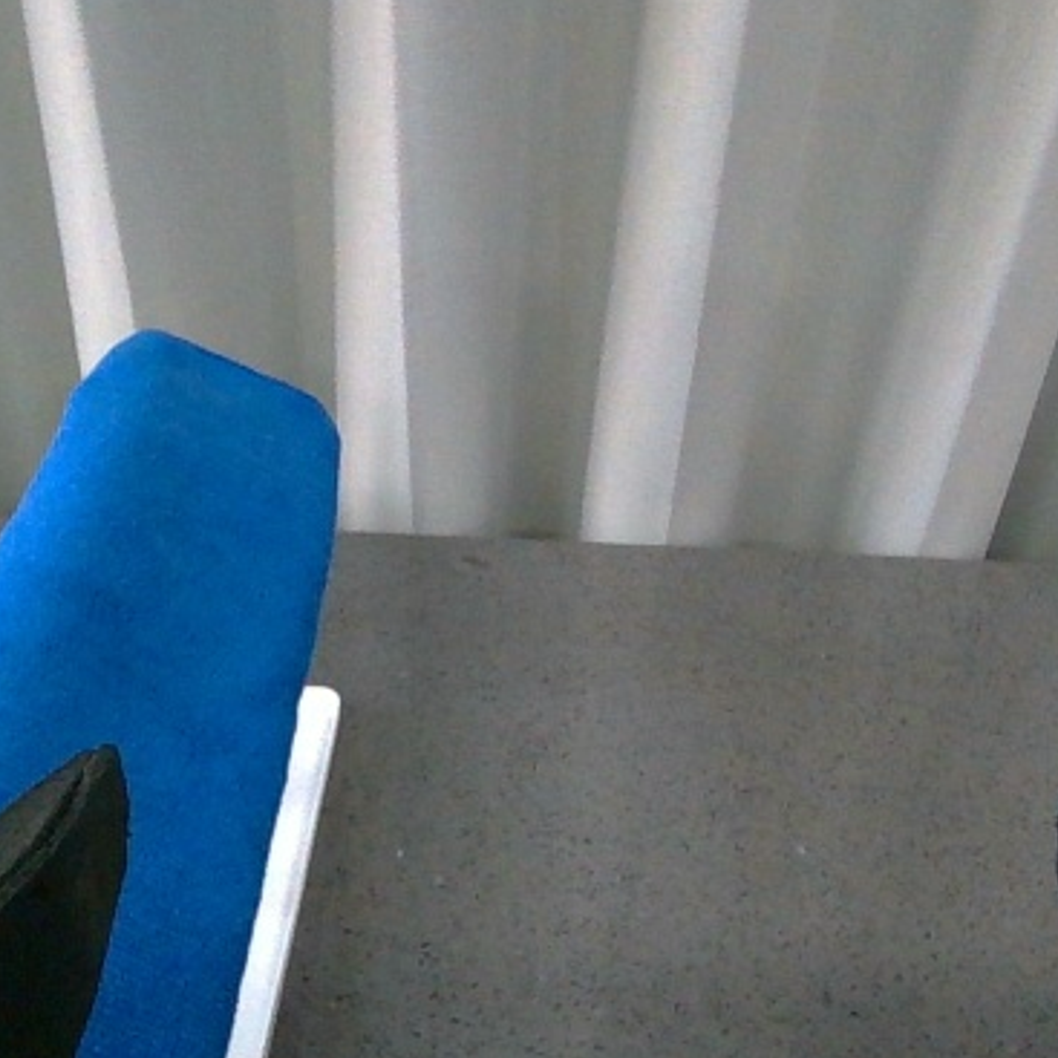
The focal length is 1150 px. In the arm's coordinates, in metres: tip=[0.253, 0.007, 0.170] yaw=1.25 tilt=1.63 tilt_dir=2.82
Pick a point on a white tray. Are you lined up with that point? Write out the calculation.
White tray: at (278, 947)
Where the gripper would land if lowered vertically: below the image
Gap right in the image ≈ -0.073 m
Gap up in the image ≈ 0.231 m
Image right, in the arm's axes = (cos(yaw), sin(yaw)) = (cos(1.25), sin(1.25)) = (0.315, 0.949)
Image up, in the arm's axes = (-sin(yaw), cos(yaw)) = (-0.949, 0.315)
Move = gap right * image right + gap up * image up = -0.073 * (0.315, 0.949) + 0.231 * (-0.949, 0.315) = (-0.242, 0.003) m
Goal = tip + move = (0.253, 0.007) + (-0.242, 0.003) = (0.011, 0.010) m
Length of the move = sqrt((-0.242)^2 + 0.003^2) = 0.242 m
Lined up (within 0.02 m)? 0.242 >= 0.02, so no
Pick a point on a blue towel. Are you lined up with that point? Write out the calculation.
Blue towel: at (105, 652)
Where the gripper would land if lowered vertically: below the image
Gap right in the image ≈ -0.109 m
Gap up in the image ≈ 0.196 m
Image right, in the arm's axes = (cos(yaw), sin(yaw)) = (cos(1.25), sin(1.25)) = (0.315, 0.949)
Image up, in the arm's axes = (-sin(yaw), cos(yaw)) = (-0.949, 0.315)
Move = gap right * image right + gap up * image up = -0.109 * (0.315, 0.949) + 0.196 * (-0.949, 0.315) = (-0.220, -0.042) m
Goal = tip + move = (0.253, 0.007) + (-0.220, -0.042) = (0.033, -0.035) m
Length of the move = sqrt((-0.220)^2 + (-0.042)^2) = 0.224 m
Lined up (within 0.02 m)? 0.224 >= 0.02, so no
